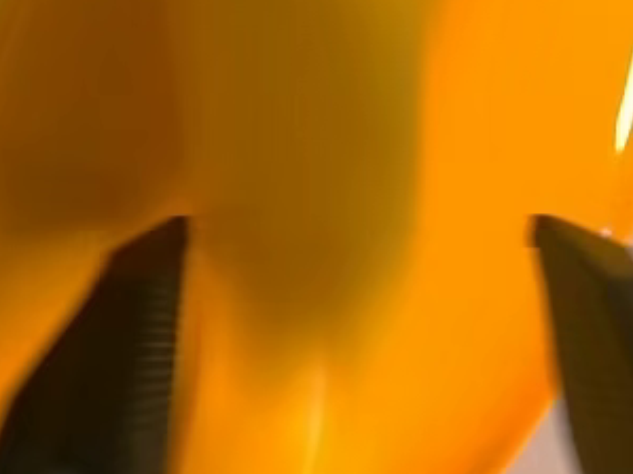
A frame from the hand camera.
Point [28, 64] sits 10.6 centimeters from the camera.
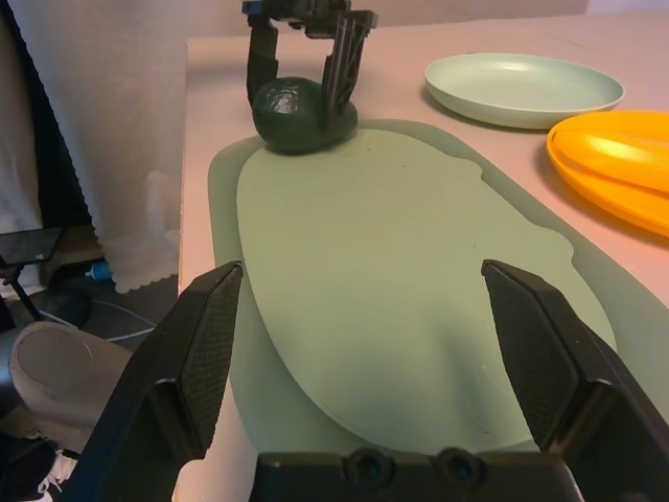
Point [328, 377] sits 17.5 centimeters from the camera.
